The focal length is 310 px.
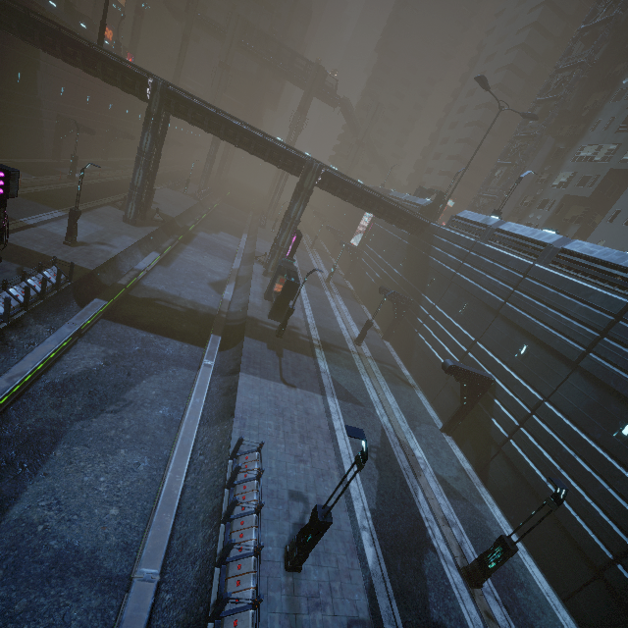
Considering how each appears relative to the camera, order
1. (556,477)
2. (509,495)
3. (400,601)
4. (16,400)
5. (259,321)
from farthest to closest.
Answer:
(259,321)
(509,495)
(556,477)
(16,400)
(400,601)

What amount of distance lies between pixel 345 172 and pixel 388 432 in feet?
216

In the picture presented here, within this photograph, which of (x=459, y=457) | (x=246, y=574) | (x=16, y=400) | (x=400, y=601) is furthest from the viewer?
(x=459, y=457)

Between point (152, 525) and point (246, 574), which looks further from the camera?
point (152, 525)

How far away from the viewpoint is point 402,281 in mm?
33125

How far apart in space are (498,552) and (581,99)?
4878 centimetres

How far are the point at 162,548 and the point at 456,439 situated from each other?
713 inches

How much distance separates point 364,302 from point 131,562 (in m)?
34.5

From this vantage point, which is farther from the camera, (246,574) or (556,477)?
(556,477)

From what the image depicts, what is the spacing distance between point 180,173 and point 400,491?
7180 cm

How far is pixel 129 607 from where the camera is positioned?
7820 mm

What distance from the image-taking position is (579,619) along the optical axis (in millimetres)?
12602

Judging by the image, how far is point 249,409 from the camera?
49.4 feet

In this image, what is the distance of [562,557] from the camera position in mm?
13719

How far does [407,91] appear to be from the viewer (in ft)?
258

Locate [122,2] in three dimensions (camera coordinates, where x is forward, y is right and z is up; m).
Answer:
(55.91, -34.16, 55.47)

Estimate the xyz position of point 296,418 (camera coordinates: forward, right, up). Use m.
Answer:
(15.97, -0.87, -5.31)

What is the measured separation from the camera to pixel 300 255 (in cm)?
4841

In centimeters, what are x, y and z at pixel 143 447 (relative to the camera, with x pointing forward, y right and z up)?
(1232, -668, -526)

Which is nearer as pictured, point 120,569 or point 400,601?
point 120,569

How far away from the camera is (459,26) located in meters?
74.6

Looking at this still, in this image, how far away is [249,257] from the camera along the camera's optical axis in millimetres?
38375

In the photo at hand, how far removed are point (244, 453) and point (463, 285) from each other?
20538 millimetres
